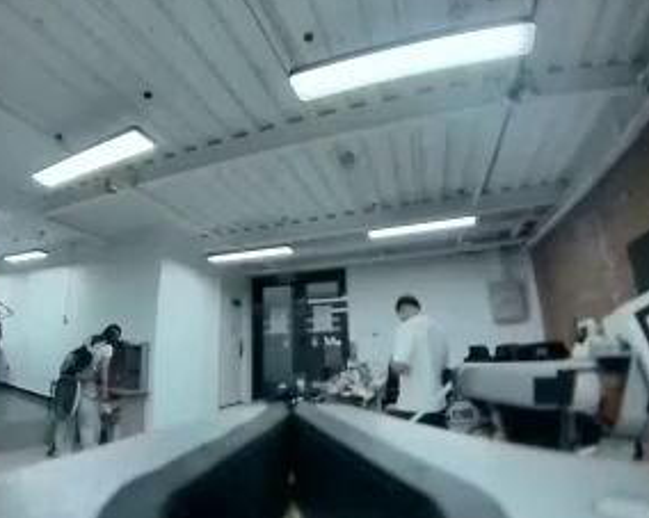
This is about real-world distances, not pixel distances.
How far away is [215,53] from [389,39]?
1.077m

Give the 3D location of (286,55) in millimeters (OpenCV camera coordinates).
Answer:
(-207, -1264, 1923)

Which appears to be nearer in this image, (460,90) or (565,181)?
(460,90)

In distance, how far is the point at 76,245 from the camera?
15.086ft

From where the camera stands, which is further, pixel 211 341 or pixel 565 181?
pixel 211 341

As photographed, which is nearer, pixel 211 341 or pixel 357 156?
pixel 357 156

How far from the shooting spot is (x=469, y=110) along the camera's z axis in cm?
223.8

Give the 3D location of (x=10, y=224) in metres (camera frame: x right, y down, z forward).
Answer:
(-4.525, -0.449, 3.763)

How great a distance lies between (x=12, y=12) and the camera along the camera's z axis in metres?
1.180

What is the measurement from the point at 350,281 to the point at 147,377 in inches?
137.14

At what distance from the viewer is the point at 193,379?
4.445 meters

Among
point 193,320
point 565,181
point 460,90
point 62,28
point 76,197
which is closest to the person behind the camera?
point 62,28

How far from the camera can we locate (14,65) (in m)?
1.517

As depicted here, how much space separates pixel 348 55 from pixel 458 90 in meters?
1.140

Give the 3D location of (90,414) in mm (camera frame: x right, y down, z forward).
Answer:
(-2381, 1678, 2940)

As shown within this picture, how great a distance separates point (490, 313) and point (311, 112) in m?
4.463

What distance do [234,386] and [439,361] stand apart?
12.784 feet

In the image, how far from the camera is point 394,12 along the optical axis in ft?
5.556

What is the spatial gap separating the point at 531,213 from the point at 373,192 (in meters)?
2.468

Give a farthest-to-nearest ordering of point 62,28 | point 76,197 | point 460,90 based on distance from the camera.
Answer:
1. point 76,197
2. point 460,90
3. point 62,28

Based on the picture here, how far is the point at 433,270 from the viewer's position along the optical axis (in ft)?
18.667

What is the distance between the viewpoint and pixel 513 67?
2124 mm

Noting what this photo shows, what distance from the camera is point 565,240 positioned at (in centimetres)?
419.9
